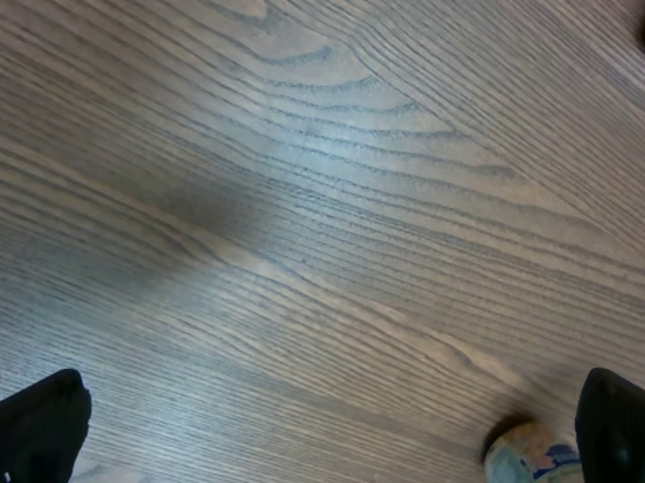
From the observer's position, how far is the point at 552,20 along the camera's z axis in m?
0.276

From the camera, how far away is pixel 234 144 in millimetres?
238

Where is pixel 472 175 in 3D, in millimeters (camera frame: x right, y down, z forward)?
(97, -43, 286)

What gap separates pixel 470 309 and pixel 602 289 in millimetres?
117

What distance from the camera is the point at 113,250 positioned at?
23.3cm

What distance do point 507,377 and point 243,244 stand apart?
0.229 m

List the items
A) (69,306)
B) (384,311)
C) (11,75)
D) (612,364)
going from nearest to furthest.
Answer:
(11,75), (69,306), (384,311), (612,364)

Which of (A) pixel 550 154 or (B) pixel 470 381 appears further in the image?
(B) pixel 470 381

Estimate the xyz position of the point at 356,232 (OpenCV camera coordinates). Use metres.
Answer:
(0.021, -0.005, 0.272)

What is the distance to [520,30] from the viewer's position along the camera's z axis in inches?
10.67

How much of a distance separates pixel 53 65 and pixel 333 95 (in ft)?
0.471

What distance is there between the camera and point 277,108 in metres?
0.240

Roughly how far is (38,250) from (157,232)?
6.1 cm

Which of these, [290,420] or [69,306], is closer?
[69,306]

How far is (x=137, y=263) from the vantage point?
0.239 m

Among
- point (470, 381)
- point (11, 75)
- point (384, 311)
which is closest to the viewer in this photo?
point (11, 75)

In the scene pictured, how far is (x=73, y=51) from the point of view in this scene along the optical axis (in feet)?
0.676

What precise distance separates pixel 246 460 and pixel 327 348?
0.311ft

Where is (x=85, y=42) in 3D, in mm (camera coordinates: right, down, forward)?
(-116, -97, 207)

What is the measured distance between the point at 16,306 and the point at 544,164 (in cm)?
33.5

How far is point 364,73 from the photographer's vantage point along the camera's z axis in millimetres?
250

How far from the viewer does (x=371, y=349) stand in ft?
0.972

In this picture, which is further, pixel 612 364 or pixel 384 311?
pixel 612 364
